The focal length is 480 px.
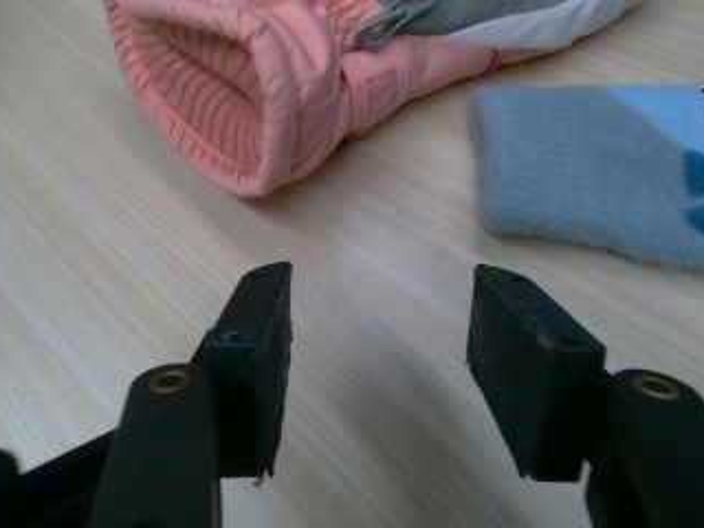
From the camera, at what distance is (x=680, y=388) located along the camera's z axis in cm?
6.6

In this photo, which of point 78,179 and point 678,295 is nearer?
point 678,295

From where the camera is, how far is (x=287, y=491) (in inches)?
4.66

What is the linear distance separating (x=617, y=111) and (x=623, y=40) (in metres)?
0.05

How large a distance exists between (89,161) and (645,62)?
20.6 centimetres

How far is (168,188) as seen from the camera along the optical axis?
160 mm

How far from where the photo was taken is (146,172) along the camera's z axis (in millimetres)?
162

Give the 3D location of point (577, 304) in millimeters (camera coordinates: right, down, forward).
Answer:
(64, 12, 139)

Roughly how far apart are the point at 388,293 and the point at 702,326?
0.09m

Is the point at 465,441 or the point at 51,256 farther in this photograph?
the point at 51,256

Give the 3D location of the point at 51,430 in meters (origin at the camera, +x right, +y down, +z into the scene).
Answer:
(-0.081, 0.045, 0.125)

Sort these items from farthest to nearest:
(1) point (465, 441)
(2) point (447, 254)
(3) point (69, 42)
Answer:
(3) point (69, 42)
(2) point (447, 254)
(1) point (465, 441)

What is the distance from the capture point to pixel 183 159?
15.2cm

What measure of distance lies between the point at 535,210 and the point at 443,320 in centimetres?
4.1

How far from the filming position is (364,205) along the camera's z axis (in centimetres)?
15.5

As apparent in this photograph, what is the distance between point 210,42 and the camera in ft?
0.41

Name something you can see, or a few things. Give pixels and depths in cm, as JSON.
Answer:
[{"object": "pink glove", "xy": [309, 84], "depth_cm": 11.7}]

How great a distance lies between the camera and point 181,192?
0.520 feet
